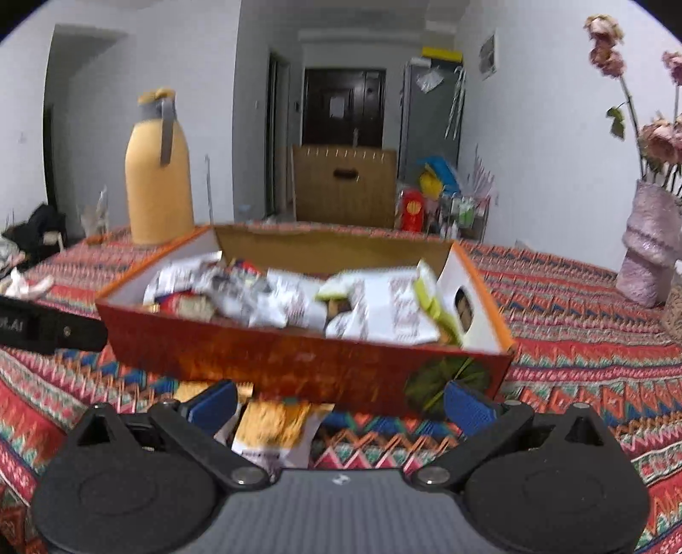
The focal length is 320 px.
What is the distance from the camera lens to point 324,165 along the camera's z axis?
106.6 cm

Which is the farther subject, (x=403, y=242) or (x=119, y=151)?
(x=119, y=151)

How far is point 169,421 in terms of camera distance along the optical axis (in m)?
0.07

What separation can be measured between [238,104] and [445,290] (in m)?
2.81

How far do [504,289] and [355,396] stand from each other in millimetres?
325

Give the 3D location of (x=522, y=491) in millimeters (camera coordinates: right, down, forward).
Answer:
(33, 34, 44)

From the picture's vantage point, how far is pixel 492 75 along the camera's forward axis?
1.52 metres

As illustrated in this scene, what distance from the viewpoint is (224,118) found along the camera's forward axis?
2.25m

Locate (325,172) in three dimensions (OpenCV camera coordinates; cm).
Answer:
(-6.2, -48.5, 107.1)

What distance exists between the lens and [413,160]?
2.69 m

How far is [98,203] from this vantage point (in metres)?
0.53

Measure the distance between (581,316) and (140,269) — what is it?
1.823 ft

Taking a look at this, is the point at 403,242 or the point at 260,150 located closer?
the point at 403,242

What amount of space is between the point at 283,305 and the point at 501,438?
8.31 inches

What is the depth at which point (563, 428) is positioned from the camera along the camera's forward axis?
64mm

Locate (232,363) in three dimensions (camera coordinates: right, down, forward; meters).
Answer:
(-0.076, 0.039, 0.208)

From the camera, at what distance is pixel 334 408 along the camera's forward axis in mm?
219

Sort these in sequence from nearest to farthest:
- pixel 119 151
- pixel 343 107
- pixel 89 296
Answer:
pixel 89 296, pixel 119 151, pixel 343 107

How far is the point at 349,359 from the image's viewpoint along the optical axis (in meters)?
0.19

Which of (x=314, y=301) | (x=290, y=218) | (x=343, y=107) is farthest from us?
(x=343, y=107)

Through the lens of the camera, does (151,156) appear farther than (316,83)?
No

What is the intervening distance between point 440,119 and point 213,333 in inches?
119.52

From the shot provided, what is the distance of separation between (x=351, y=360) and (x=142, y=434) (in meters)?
0.13
